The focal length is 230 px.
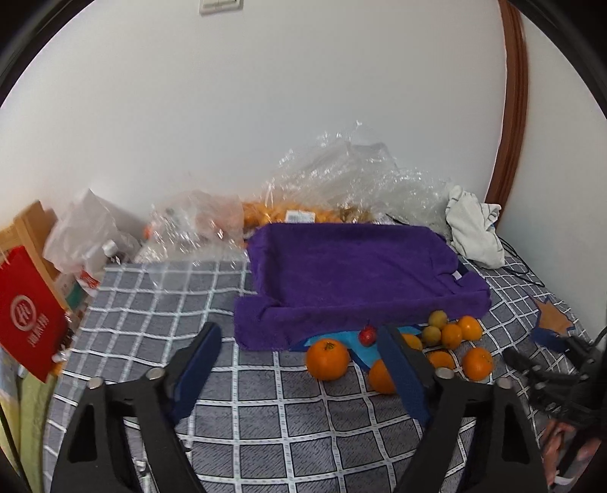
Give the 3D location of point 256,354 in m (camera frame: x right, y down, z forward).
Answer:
(-0.047, 0.099, 0.233)

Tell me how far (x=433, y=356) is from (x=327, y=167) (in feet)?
1.361

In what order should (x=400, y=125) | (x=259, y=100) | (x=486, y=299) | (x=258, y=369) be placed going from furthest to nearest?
(x=400, y=125) → (x=259, y=100) → (x=486, y=299) → (x=258, y=369)

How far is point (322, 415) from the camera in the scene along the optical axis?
178 mm

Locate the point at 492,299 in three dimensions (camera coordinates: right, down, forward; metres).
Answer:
(0.333, 0.064, 0.299)

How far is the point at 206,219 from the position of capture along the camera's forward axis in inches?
14.80

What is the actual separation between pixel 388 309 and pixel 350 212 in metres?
0.278

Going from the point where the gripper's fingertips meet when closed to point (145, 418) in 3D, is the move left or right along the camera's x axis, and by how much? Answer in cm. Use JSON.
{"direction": "left", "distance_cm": 4.4}

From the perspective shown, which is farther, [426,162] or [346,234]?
[426,162]

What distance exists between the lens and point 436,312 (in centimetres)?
26.2

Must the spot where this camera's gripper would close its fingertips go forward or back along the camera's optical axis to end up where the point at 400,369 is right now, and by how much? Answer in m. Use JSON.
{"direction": "back", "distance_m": 0.048}

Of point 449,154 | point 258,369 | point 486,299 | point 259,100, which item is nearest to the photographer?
point 258,369

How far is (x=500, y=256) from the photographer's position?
1.212 ft

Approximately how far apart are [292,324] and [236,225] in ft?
0.754

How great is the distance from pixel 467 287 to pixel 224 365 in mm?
369

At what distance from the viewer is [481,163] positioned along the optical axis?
50.1 centimetres

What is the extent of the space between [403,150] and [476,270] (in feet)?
1.069

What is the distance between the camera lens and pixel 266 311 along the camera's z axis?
0.781ft

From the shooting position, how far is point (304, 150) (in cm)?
45.7

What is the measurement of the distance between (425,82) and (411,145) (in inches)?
7.00

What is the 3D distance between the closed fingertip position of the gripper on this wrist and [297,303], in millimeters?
166

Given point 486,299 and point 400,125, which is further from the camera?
point 400,125

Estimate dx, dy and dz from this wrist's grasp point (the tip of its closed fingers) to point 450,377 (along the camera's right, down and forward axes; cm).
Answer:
(5.5, 0.8, -6.6)

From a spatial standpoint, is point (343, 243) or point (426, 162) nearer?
point (343, 243)

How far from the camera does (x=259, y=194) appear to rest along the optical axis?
47.6 centimetres

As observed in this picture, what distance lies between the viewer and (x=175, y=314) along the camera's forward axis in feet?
0.881

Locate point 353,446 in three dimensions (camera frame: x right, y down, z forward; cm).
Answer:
(4.5, 15.9, 15.1)
